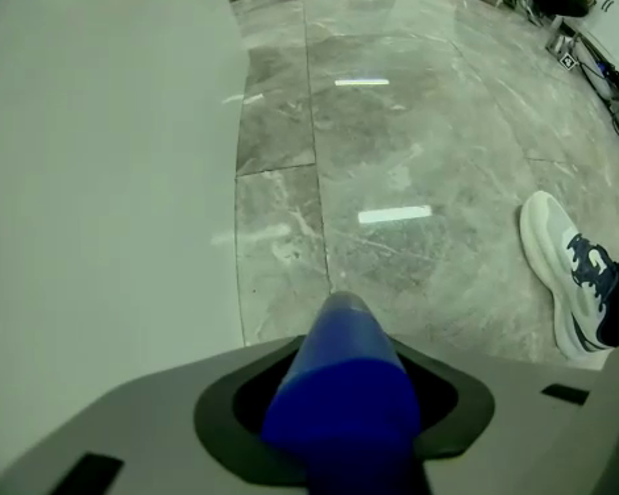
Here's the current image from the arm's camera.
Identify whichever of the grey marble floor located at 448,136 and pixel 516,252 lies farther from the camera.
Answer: grey marble floor located at 448,136
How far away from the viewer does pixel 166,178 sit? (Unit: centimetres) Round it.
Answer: 16
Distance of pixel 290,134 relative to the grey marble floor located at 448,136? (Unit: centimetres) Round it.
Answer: 27
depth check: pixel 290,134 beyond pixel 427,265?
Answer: yes
